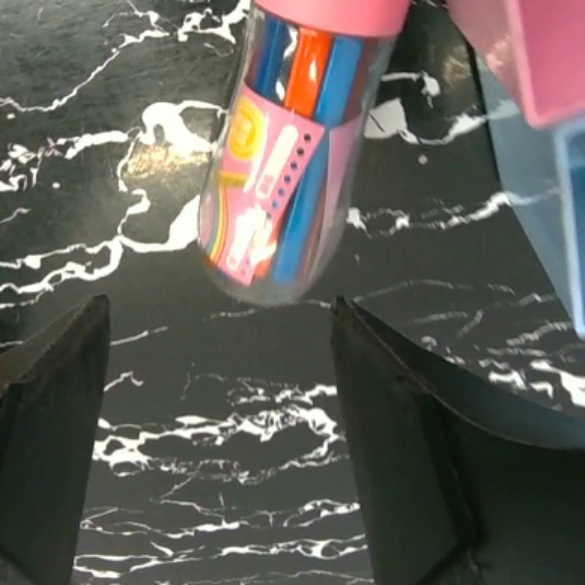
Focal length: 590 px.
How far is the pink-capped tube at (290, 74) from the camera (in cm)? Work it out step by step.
Physical span ≈ 3.8 cm
Endpoints: (243, 63), (374, 94)
Apparent span = √((374 − 243)² + (94 − 63)²) = 135 px
Distance from the camera = focal length × physical span / apparent span = 590 × 3.8 / 135 = 16.6 cm
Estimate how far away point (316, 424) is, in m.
0.315
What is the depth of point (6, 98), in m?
0.212
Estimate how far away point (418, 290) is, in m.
0.254
